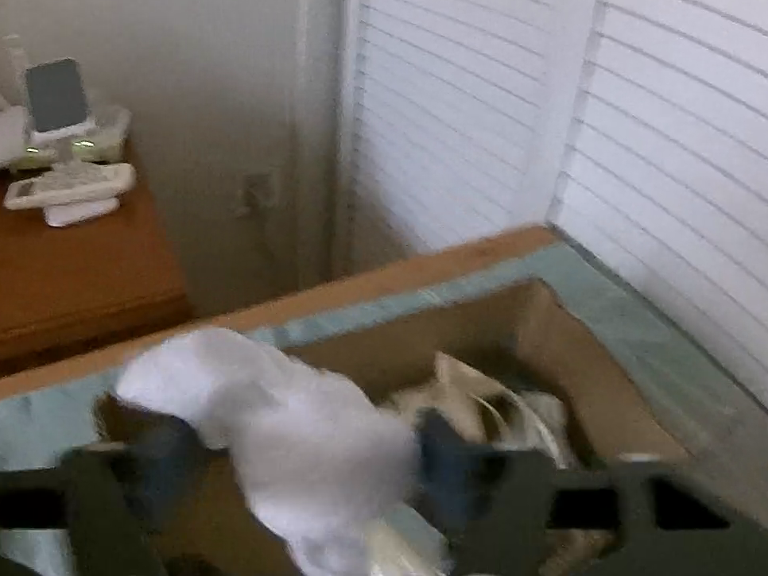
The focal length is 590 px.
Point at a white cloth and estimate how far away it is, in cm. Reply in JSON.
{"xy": [320, 460], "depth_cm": 11.8}
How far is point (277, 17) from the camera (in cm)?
79.7
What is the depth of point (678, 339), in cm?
35.4
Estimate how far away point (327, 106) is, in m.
0.897
